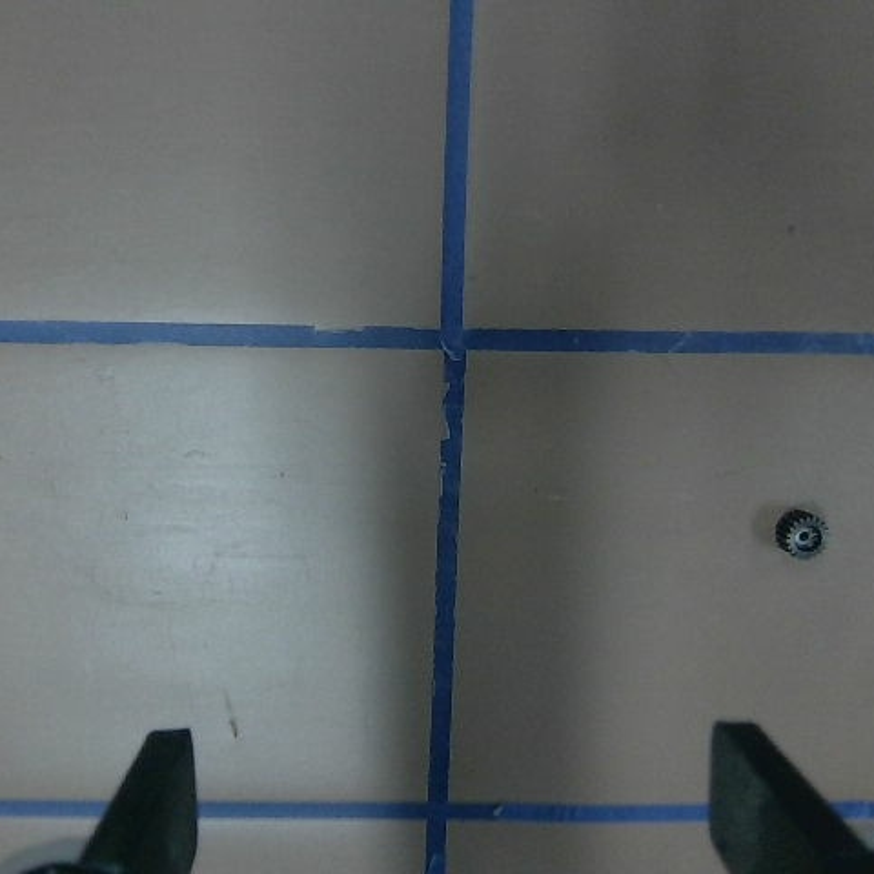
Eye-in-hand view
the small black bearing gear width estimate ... 2.4cm.
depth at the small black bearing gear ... 40.1cm.
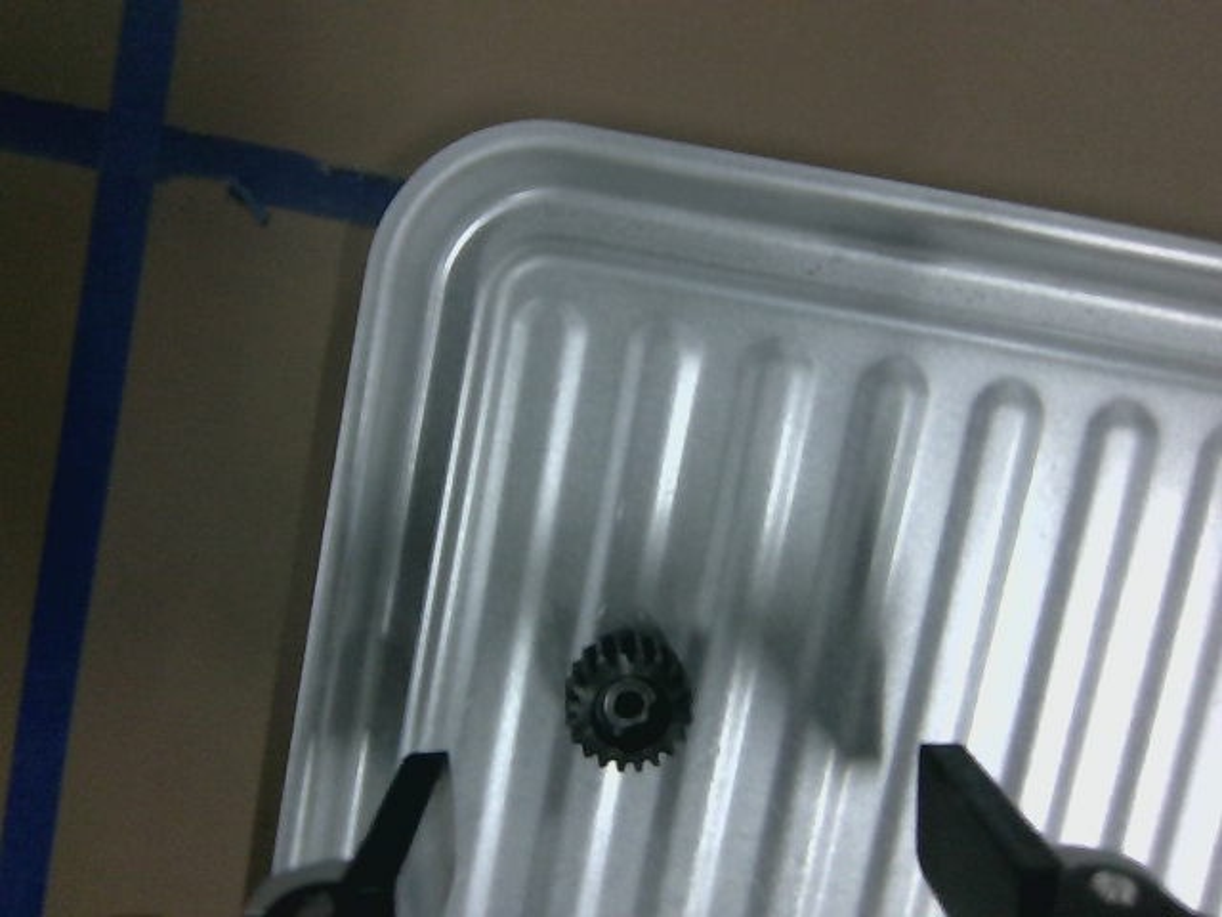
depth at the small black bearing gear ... 14.8cm.
